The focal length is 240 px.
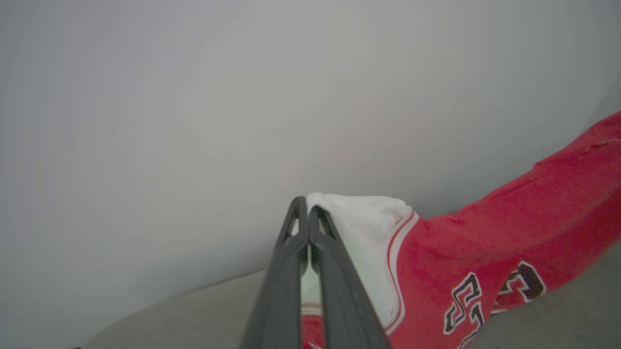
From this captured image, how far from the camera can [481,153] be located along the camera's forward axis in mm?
348

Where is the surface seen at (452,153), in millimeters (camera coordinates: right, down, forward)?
(210, -16, 345)

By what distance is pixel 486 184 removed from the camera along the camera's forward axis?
0.38m

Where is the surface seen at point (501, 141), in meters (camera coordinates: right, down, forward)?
(0.282, -0.035, 0.343)

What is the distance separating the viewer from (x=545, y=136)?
1.121 ft

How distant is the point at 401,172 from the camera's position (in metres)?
0.35

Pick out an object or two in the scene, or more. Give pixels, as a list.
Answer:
- plain pale wall (218,97)

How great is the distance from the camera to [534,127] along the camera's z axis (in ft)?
1.10

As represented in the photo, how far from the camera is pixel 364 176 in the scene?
35.0 centimetres

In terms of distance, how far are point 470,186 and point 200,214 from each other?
42.5cm

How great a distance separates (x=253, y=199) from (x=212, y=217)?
0.241 ft

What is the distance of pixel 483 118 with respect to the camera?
333 mm

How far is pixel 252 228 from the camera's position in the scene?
0.38m

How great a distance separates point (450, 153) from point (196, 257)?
442 mm

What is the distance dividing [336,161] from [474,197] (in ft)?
0.81
